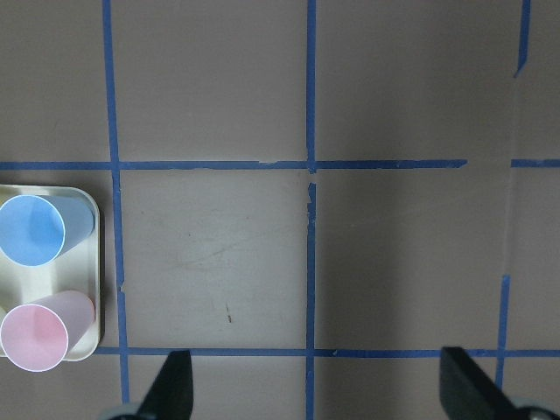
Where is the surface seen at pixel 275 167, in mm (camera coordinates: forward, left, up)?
(493, 9, 54)

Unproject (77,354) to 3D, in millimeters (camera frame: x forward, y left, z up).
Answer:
(520, 263, -184)

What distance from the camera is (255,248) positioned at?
50.7 cm

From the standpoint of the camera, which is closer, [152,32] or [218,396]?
[152,32]

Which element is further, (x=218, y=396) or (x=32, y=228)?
(x=218, y=396)

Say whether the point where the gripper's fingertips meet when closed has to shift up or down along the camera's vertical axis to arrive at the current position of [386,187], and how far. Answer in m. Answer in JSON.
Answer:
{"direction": "up", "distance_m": 0.086}

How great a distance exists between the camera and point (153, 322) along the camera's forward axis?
0.524 metres

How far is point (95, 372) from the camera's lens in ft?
1.758

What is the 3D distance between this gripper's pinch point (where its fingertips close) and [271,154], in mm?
355

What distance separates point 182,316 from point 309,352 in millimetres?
169

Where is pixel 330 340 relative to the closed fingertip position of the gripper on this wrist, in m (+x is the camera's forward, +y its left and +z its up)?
(0.358, -0.049, -0.108)

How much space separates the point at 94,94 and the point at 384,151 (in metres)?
0.355

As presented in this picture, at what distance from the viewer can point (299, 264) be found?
19.97 inches

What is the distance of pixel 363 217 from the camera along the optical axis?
49.7 cm

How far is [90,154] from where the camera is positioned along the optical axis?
49.9cm

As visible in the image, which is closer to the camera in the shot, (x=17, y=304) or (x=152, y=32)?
(x=152, y=32)

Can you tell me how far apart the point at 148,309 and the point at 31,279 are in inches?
6.08

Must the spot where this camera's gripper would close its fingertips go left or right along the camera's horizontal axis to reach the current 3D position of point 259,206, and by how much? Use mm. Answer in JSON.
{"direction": "left", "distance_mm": 41}

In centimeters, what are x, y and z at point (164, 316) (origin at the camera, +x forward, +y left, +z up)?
(52.2, 15.2, -13.5)

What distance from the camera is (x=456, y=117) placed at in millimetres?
478

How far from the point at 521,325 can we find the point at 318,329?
254mm

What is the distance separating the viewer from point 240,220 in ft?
1.650

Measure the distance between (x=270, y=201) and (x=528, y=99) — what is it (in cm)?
32.5

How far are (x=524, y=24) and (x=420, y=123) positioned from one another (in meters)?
0.159

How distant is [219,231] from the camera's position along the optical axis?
0.506m
